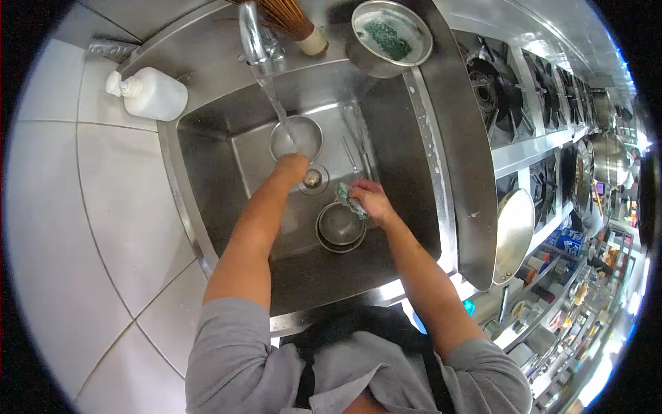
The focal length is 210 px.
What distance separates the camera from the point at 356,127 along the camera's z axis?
0.738 meters

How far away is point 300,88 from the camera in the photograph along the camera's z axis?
0.721 meters

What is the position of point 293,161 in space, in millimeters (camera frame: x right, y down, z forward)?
(-96, -106, 516)

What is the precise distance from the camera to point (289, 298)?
554 millimetres

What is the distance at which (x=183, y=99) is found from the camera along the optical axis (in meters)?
0.327

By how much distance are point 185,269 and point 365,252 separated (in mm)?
525

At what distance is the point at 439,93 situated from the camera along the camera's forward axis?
1.246 ft

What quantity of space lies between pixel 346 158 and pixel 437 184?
1.293 ft

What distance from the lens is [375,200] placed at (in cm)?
45.7

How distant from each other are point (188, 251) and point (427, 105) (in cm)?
60.8

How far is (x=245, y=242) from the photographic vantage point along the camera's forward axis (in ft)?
1.050

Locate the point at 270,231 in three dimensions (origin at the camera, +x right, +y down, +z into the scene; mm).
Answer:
(-112, 49, 376)

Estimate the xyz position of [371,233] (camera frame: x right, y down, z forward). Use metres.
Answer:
(0.138, 0.103, 0.727)

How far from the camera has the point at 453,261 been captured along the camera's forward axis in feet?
1.612

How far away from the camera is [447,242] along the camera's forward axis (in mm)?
473

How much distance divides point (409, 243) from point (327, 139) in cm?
50.5
